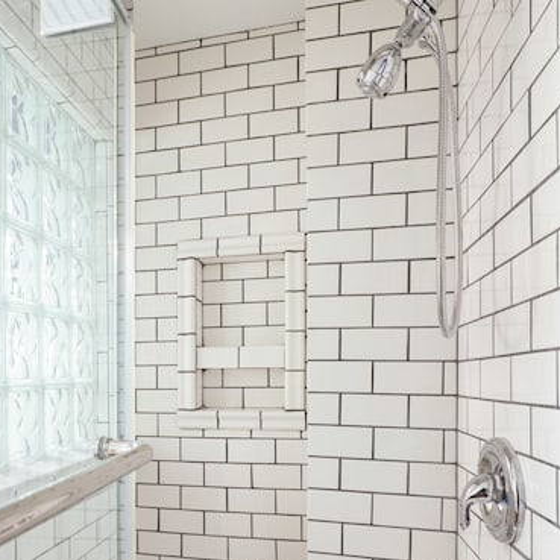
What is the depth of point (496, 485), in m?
1.025
